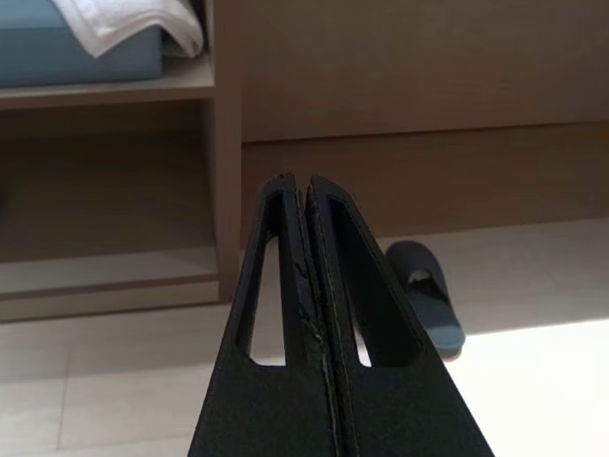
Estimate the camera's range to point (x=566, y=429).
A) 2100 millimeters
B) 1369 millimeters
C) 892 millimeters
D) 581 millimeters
C
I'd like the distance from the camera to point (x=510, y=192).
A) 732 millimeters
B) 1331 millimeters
B
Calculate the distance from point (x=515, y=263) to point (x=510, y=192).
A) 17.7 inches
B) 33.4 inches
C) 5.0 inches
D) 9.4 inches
D
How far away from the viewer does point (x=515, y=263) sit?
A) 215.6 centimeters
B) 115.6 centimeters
B
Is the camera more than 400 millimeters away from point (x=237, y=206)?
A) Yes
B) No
A
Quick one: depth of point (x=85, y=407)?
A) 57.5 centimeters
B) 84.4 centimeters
B
